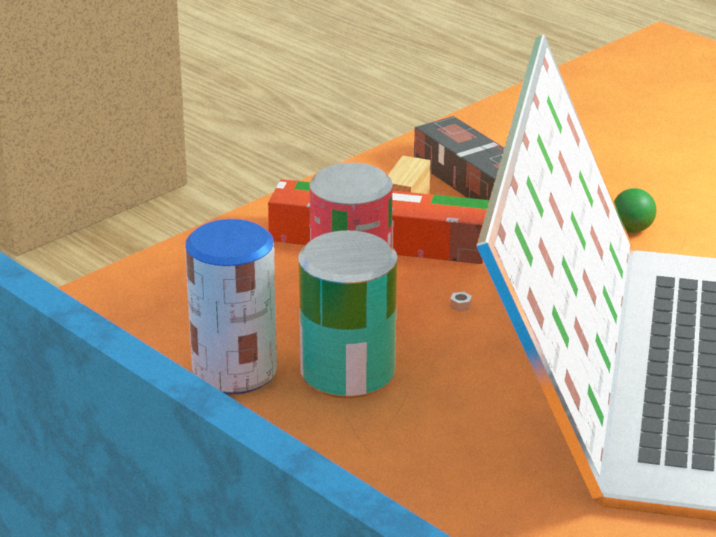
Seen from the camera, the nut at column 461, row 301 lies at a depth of 1.4 m.
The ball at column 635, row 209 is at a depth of 1.5 m.
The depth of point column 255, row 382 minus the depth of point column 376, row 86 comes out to -2.2 m.
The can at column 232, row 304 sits 1.3 m from the camera.
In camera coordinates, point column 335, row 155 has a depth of 3.2 m.
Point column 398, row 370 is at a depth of 1.4 m.
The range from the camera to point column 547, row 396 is 1.2 m.
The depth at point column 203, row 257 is 1.3 m.
